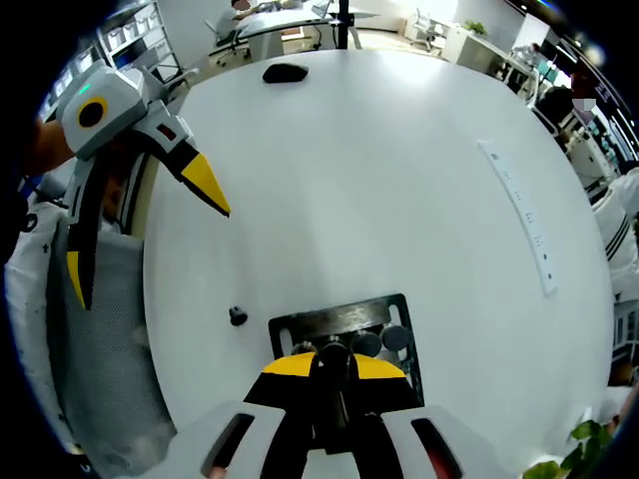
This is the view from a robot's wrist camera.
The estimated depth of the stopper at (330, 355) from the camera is 12 cm.
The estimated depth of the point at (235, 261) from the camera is 22 cm.
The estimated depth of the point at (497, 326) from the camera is 19 cm.
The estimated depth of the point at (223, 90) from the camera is 33 cm.
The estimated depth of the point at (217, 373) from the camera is 18 cm.
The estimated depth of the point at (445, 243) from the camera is 22 cm.
